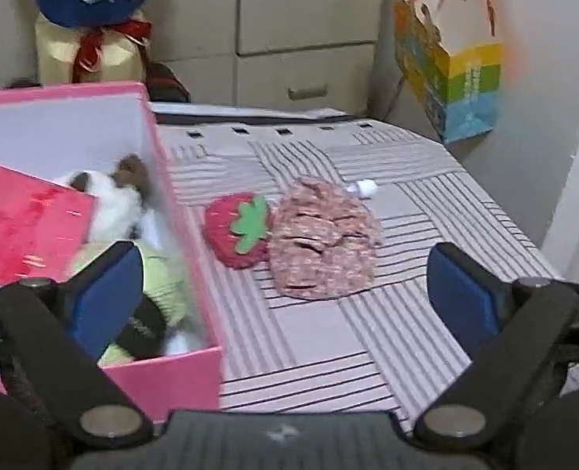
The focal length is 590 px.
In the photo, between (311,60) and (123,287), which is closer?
(123,287)

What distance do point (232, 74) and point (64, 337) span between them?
1191 millimetres

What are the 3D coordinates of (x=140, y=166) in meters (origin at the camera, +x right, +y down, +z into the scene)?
(-0.127, -0.057, 0.490)

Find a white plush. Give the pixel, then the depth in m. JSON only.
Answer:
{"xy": [108, 197], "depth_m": 0.419}

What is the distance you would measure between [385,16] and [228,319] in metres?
1.026

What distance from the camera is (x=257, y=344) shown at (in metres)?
0.417

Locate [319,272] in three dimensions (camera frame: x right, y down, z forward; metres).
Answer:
(0.023, 0.029, 0.459)

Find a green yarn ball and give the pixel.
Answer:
(155, 283)

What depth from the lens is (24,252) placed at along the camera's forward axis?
0.376 m

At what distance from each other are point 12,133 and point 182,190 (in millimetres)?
168

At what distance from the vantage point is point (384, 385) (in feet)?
1.304

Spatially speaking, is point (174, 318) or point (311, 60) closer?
point (174, 318)

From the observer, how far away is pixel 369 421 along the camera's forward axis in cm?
6.7

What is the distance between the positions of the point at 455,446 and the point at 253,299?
393 millimetres

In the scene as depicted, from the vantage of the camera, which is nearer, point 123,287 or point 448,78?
point 123,287

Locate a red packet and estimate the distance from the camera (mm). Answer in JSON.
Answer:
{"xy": [22, 224], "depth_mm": 384}

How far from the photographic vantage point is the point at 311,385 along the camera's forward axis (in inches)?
15.46

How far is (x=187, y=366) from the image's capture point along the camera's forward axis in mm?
269

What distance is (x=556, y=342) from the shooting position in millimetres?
83

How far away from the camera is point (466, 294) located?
0.121 metres
